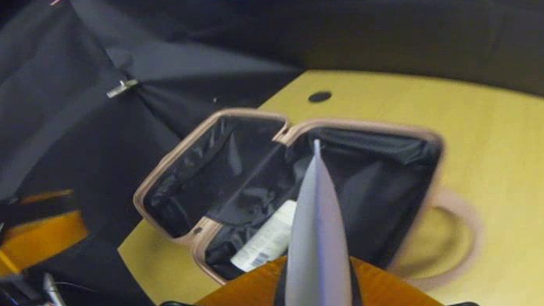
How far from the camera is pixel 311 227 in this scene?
11.1 cm

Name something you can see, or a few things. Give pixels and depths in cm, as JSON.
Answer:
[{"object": "tube", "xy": [319, 249], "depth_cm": 10.1}, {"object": "looped handle", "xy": [450, 235], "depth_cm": 19.3}, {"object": "bottle", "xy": [266, 240], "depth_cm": 26.9}, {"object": "open suitcase", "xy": [359, 129], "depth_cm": 30.6}]

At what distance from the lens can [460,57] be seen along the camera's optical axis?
273 millimetres

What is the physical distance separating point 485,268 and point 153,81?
71.4cm

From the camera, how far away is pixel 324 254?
0.324ft

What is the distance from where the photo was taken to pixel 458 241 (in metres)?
0.184

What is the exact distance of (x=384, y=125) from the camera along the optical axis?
28.4 centimetres

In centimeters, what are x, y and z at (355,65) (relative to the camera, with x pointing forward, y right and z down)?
(48.7, 18.1, -23.6)

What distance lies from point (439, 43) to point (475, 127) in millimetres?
176

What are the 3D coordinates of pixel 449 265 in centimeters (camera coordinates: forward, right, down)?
(17.1, 18.6, 13.4)

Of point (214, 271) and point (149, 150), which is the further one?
point (149, 150)

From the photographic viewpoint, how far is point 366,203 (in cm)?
26.3

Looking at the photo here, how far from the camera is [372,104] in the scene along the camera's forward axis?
0.419 m

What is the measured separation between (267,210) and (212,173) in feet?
0.409

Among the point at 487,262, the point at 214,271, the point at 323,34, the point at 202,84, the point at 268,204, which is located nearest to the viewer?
the point at 487,262

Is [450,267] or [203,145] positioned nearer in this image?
[450,267]

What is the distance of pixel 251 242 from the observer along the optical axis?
0.897 feet

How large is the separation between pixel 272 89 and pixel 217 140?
0.733 ft
